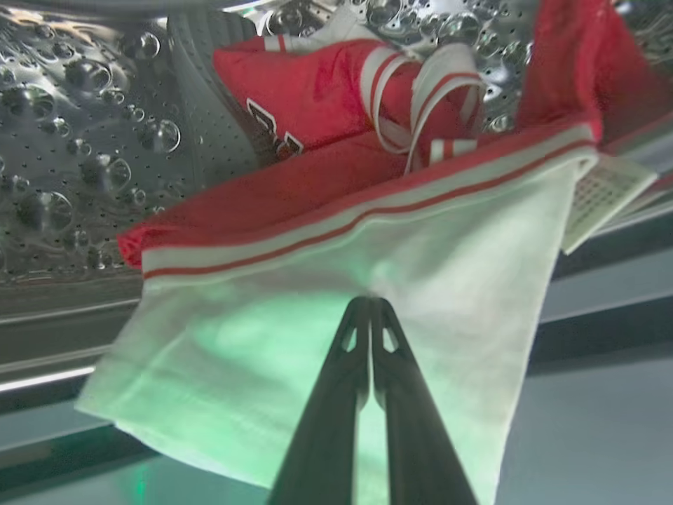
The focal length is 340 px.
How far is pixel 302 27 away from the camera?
0.27 m

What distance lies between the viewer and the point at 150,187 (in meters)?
0.24

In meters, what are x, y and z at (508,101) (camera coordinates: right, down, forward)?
(0.115, -0.101, 0.222)

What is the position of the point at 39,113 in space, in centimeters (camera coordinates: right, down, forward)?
(-19.2, -9.0, 23.2)

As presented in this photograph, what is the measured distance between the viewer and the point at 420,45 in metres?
0.25

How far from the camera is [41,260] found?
21.4 centimetres

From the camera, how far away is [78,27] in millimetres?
246

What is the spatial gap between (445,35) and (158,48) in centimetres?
20.8

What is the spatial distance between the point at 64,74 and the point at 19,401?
0.22 m

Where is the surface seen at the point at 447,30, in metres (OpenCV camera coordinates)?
(0.080, -0.160, 0.243)

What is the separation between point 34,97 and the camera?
232 mm

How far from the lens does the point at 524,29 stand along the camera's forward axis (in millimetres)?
206

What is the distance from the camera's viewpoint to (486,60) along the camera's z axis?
0.750 feet

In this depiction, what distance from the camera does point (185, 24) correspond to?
10.07 inches
